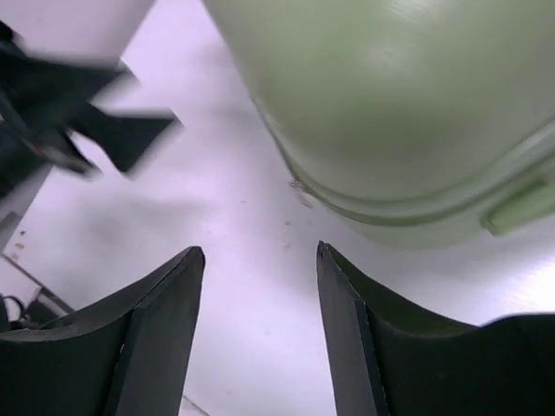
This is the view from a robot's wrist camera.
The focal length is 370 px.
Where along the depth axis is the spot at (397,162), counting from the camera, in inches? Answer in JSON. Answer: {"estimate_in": 7}
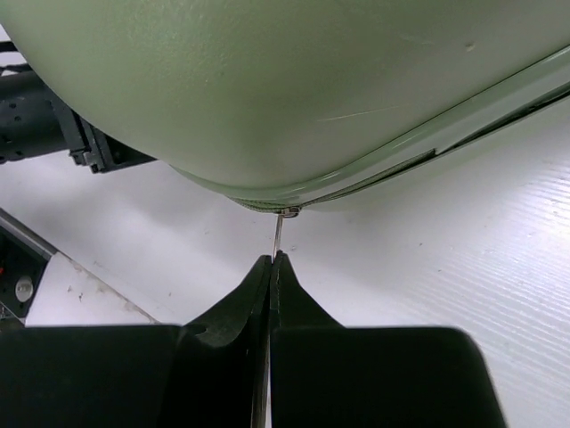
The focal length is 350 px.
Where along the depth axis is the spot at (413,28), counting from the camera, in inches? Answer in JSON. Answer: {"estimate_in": 3}
